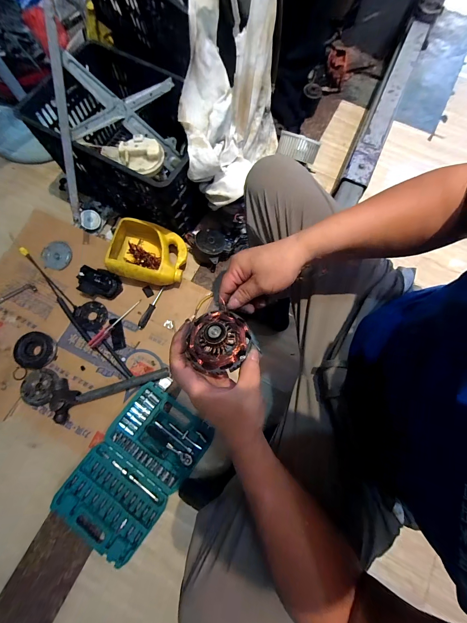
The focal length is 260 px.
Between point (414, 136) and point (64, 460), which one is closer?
point (64, 460)

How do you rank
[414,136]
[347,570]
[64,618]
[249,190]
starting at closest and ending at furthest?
[347,570]
[249,190]
[64,618]
[414,136]

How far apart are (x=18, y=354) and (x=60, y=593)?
25.91 inches

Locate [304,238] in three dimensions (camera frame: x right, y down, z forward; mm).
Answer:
(87, -89, 318)

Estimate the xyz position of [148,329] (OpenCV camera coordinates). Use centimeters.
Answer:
(-27.1, 5.8, 82.5)

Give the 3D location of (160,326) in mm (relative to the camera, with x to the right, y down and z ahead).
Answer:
(-233, 47, 828)

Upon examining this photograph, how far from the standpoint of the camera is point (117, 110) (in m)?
0.69

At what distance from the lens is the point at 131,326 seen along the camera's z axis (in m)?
0.82

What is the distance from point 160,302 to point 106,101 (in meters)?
0.55

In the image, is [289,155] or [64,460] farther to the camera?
[289,155]

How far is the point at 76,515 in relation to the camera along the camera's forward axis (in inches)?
27.66

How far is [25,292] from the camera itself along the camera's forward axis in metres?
0.87

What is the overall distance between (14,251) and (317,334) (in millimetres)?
1023

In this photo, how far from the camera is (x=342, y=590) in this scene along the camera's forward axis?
27.2 centimetres

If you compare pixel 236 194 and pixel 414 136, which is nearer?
pixel 236 194

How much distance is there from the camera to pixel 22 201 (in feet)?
3.23

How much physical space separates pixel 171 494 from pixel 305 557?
0.54m

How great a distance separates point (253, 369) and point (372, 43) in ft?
5.32

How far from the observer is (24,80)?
954 millimetres

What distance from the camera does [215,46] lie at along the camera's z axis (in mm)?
680

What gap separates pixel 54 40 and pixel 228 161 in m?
0.44

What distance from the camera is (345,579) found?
28.0cm

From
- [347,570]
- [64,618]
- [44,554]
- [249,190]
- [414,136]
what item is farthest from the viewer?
[414,136]
